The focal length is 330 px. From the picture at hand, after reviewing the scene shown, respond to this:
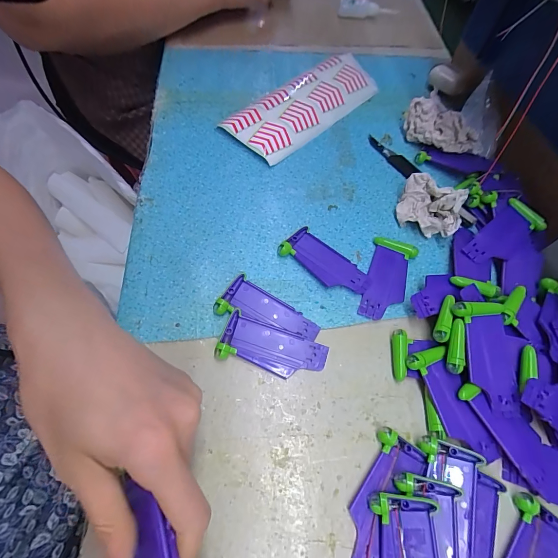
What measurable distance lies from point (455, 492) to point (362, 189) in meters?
0.29

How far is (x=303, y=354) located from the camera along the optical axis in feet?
0.92

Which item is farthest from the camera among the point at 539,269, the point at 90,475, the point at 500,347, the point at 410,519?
the point at 539,269

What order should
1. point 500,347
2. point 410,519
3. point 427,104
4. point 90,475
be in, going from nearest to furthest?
point 90,475
point 410,519
point 500,347
point 427,104

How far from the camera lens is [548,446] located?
25.7 centimetres

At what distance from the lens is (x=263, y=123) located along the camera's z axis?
1.288 feet

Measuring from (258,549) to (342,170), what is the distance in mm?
365

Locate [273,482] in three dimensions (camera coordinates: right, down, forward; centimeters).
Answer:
(-0.4, 14.9, 24.0)

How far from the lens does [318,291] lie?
0.31m

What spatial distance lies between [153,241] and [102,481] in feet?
0.71

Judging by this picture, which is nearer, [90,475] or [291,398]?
[90,475]

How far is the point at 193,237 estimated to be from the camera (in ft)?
1.08

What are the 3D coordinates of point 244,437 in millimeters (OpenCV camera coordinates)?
(-26, 122, 253)

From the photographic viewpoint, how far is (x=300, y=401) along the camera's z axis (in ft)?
0.88

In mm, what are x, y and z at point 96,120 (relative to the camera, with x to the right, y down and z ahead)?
(-309, -267, 554)

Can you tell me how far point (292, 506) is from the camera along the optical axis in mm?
234

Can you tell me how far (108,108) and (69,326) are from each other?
514mm

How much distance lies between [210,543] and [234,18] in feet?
2.33

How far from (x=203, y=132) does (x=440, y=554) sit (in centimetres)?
44.8

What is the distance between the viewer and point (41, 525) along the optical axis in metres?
0.31

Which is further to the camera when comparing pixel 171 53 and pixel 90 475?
pixel 171 53

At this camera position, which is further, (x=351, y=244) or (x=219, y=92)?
(x=219, y=92)

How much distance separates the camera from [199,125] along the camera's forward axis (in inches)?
15.84
